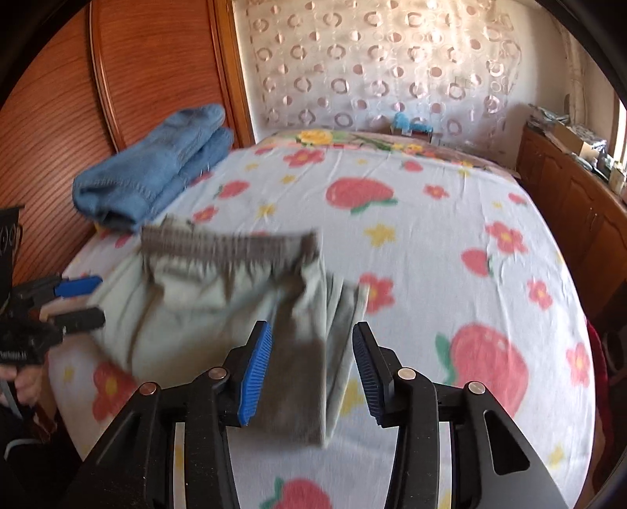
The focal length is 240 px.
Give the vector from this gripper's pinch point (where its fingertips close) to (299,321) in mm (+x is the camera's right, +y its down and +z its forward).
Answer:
(-8, -6, 15)

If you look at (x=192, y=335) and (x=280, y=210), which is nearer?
(x=192, y=335)

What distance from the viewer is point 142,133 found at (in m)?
0.647

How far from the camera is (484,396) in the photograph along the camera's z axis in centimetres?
5.9

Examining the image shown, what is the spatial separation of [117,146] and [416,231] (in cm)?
92.1

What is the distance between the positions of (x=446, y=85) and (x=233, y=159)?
70.33 inches

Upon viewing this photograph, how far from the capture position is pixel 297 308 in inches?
5.88

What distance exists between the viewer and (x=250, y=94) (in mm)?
1767

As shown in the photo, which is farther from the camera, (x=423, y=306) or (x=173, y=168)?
(x=173, y=168)

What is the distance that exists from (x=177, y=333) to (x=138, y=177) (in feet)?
0.765

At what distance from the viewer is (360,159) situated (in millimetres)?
326

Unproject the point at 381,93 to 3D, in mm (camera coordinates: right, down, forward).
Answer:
(525, -1322, 1461)

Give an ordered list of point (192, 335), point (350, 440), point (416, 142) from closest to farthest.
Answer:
point (350, 440) < point (192, 335) < point (416, 142)

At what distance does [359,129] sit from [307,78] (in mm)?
600

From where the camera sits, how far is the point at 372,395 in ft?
0.252

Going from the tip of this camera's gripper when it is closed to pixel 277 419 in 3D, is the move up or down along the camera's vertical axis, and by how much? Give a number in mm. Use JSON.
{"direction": "down", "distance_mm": 40}

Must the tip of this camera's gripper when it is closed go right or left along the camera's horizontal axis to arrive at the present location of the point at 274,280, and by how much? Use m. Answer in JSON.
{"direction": "left", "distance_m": 0.027}

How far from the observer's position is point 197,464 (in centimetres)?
4.0

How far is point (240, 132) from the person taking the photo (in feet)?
3.889

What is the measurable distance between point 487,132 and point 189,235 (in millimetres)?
2076

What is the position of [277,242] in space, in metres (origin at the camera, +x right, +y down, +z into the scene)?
(-0.024, -0.020, 0.177)

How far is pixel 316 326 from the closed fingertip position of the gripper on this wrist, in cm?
1.3

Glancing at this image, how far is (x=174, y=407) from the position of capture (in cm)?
6.2

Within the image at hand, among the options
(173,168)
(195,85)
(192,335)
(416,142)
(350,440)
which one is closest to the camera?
(350,440)

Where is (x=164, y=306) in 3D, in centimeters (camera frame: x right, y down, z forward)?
(-10.8, 2.7, 16.0)

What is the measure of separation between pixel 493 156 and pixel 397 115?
0.838 metres
